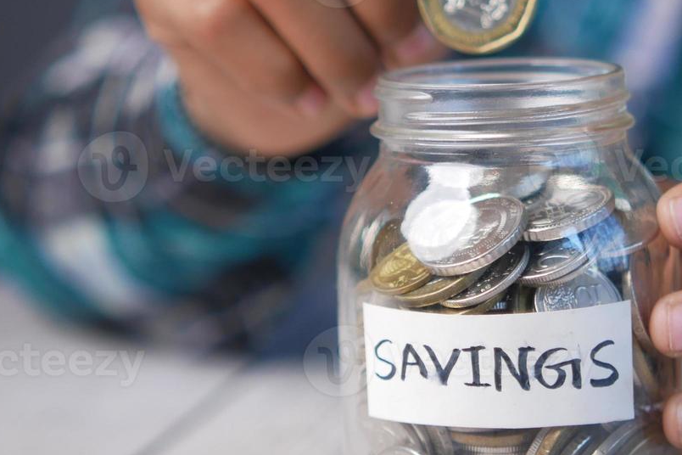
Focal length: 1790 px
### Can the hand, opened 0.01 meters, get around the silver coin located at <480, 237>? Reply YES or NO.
NO

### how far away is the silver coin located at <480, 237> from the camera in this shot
About 0.324 meters.

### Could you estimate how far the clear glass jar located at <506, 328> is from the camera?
It's roughly 0.326 meters from the lens.

